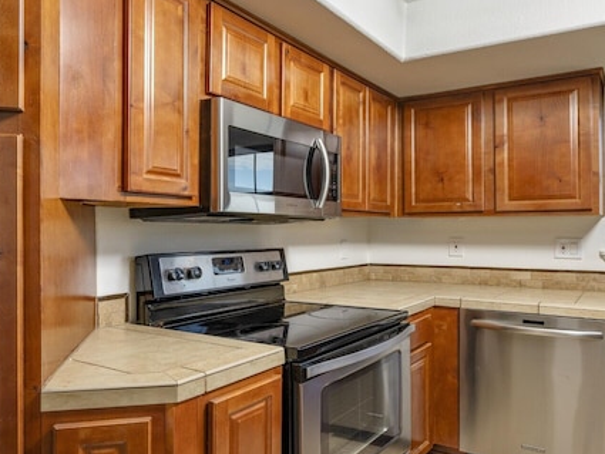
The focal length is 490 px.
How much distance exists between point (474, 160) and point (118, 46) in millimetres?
1910

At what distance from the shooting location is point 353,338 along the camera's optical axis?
172 centimetres

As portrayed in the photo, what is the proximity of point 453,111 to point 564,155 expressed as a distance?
647 millimetres

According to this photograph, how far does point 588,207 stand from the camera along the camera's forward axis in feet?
7.65

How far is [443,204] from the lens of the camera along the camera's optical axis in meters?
2.76

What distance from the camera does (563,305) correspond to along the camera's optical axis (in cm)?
213

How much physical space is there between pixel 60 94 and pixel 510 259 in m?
2.44

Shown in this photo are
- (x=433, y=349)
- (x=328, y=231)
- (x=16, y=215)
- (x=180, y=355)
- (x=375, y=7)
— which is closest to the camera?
(x=16, y=215)

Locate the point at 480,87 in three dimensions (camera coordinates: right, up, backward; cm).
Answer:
(97, 76, -262)

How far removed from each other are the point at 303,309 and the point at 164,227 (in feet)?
2.20

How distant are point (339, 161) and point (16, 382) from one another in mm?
1526

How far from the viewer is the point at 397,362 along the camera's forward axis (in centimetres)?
200

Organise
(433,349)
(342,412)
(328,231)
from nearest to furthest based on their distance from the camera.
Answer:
(342,412) < (433,349) < (328,231)

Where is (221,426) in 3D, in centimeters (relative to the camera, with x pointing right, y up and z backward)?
(-19, -49, -123)

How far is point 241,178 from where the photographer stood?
5.69 ft

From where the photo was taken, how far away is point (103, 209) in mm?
1785

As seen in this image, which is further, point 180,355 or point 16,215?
point 180,355

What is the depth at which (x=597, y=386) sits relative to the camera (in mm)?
2042

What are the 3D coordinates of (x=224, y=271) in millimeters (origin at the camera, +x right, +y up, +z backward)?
(-318, -182, -2082)

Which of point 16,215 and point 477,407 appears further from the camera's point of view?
point 477,407

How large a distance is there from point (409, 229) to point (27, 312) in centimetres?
243

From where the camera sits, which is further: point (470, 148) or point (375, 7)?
point (470, 148)

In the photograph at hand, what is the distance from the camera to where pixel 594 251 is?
2.57 m
